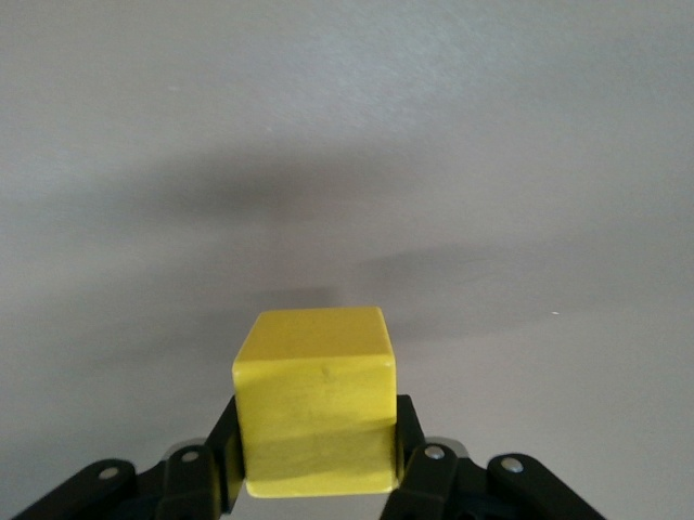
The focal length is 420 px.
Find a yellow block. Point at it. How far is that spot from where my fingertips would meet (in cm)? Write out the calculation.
Where the fingertips would meet: at (322, 414), depth ≈ 16.4 cm
Yellow block: at (315, 368), depth ≈ 12.3 cm
Forward = object depth - fingertip depth = 12.3 - 16.4 = -4.1 cm
Right of the fingertips ≈ 0.1 cm
Down from the fingertips ≈ -2.8 cm
Distance = √(forward² + right² + down²) = √((-4.1)² + 0.1² + (-2.8)²) = 5.0 cm
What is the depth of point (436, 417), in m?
0.251
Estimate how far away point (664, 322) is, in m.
0.238
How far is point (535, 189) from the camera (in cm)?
21.2
